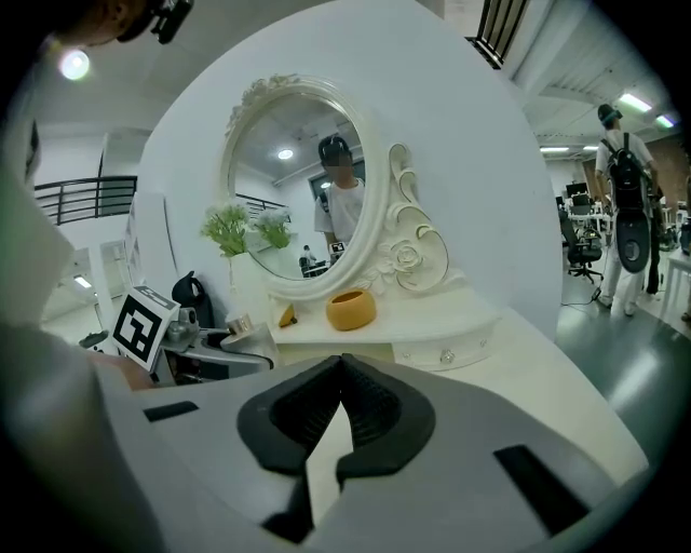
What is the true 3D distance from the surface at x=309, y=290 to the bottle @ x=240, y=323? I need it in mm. Roughly 226 mm.
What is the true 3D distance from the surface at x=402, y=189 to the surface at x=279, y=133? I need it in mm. Roughly 413 mm.
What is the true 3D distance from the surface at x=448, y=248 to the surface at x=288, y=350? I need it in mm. Roughly 480 mm.
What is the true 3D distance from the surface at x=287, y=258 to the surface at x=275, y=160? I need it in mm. Roughly 316 mm.
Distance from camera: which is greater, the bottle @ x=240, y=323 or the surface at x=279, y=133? The farther one is the surface at x=279, y=133.
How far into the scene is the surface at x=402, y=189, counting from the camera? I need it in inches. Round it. 12 in, roughly.
